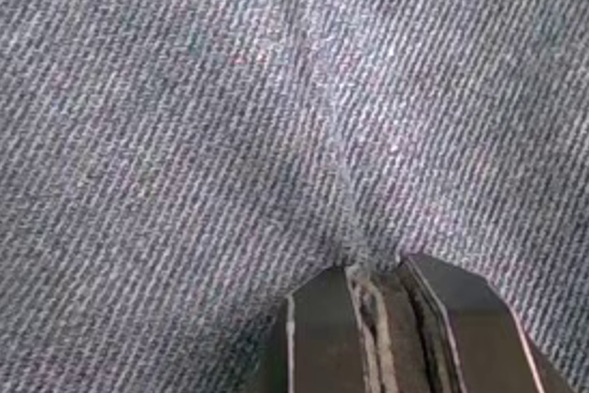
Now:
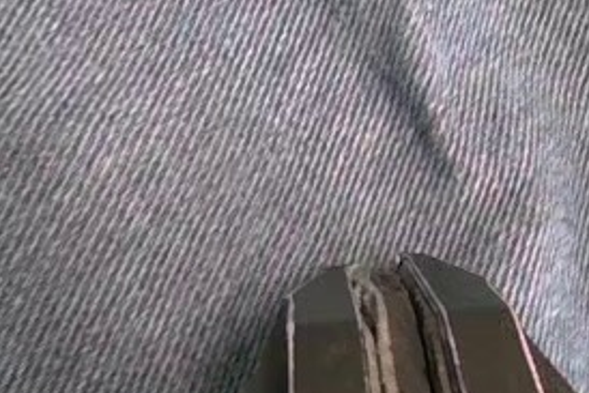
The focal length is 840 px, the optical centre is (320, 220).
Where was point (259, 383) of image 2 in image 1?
on the gripper
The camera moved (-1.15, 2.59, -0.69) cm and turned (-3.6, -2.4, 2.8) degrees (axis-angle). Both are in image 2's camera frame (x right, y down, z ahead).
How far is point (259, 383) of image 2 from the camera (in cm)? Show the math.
In image 1: it moves with the camera, so can't triangulate
Depth by eye ≈ 7.0 cm
